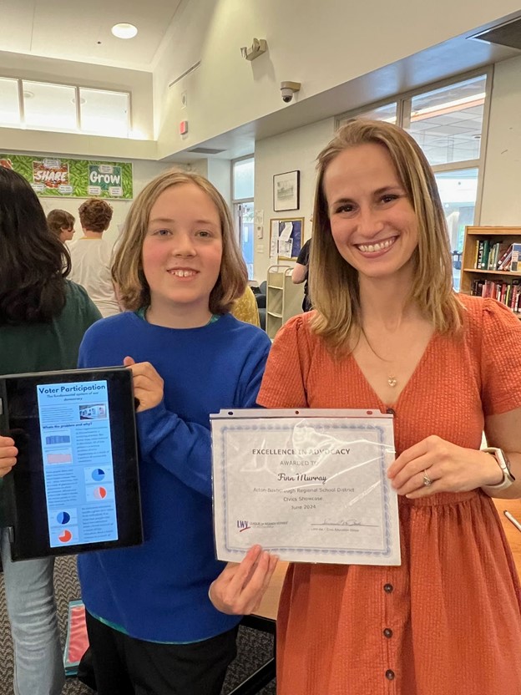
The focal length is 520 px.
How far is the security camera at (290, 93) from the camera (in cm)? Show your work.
Edge pixels: (288, 81), (288, 103)
Real span ≈ 24.2 cm
Span in pixels = 103 − 81 = 22 px
Distance = focal length × real span ÷ span in pixels = 520 × 24.2 ÷ 22 = 572.0 cm
